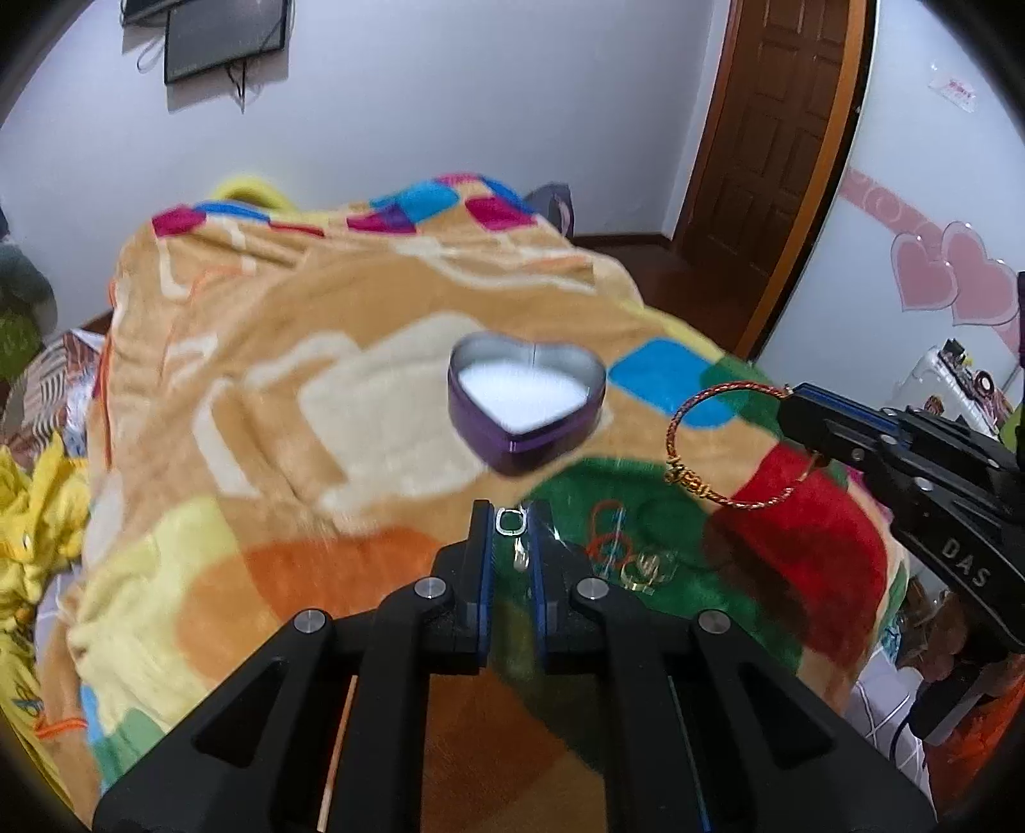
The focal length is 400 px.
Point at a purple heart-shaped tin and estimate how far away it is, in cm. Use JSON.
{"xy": [507, 449], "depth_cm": 20.8}
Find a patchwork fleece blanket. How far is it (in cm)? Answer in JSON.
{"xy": [279, 458], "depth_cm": 21.0}
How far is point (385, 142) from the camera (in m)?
1.074
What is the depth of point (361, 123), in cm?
98.1
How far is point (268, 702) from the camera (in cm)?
4.6
